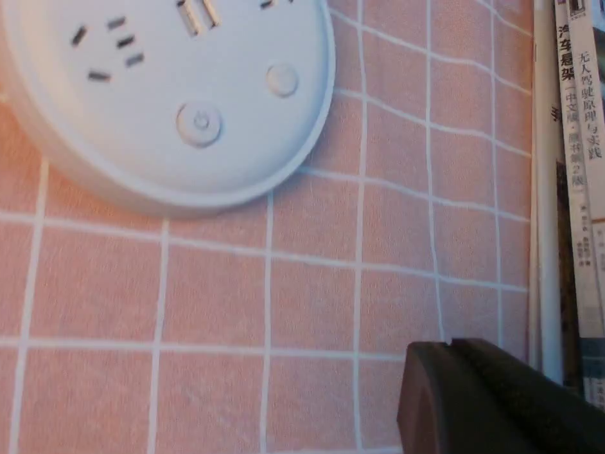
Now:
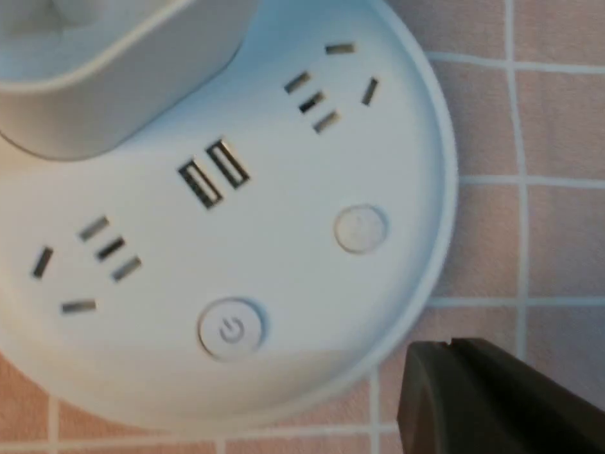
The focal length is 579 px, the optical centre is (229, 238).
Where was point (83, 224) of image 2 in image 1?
[110, 17]
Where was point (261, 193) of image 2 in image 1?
[225, 37]
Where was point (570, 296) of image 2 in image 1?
[388, 181]
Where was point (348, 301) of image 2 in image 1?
[271, 120]
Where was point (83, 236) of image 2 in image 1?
[109, 26]
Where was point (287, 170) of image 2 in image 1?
[241, 26]
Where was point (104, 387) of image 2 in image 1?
[112, 138]
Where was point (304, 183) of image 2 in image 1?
[251, 37]
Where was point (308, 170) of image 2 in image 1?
[254, 30]
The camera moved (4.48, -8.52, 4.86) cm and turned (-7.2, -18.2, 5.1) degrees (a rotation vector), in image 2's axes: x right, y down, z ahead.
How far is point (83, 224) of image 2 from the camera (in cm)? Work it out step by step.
In image 1: (110, 17)
Lens distortion: small
Corrected for the turn = (110, 17) rotated by (7.2, 18.2, -5.1) degrees = (271, -62)
Shift in y = -62 - 224 = -286 px
Pixels from centre = -62 - 238 = -300 px
Depth = (focal length * move down - pixels from centre * move ahead) / shift = (579 * (-8.52) - (-300) * 4.86) / (-286) = (-4933.08 - (-1458)) / (-286) = -3475.08 / (-286) = 12.2 cm
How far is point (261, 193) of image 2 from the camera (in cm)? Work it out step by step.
In image 1: (225, 37)
Lens distortion: small
Corrected for the turn = (225, 37) rotated by (7.2, 18.2, -5.1) degrees = (396, -68)
Shift in y = -68 - 193 = -261 px
Pixels from centre = -68 - 238 = -306 px
Depth = (focal length * move down - pixels from centre * move ahead) / shift = (579 * (-8.52) - (-306) * 4.86) / (-261) = (-4933.08 - (-1487.16)) / (-261) = -3445.92 / (-261) = 13.2 cm
